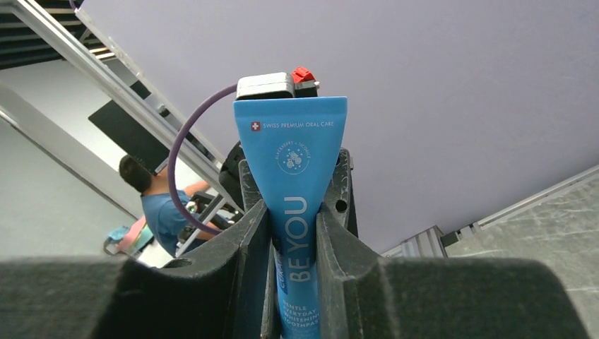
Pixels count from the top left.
(1) How much approach distance remains between the fingertips and the red cap (cm)?
Solution: For the fingertips to be even with the red cap, the arm must advance 11.0 cm.
(2) How far does the TCP still need to travel forward to reach the level of the bright blue toothpaste tube (cm)?
Solution: For the fingertips to be even with the bright blue toothpaste tube, the arm must advance 0.5 cm.
(3) left/right distance from the fingertips to the red cap
[cm]
Solution: Centering the tool tip on the red cap calls for a sideways translation of 0.4 cm right.
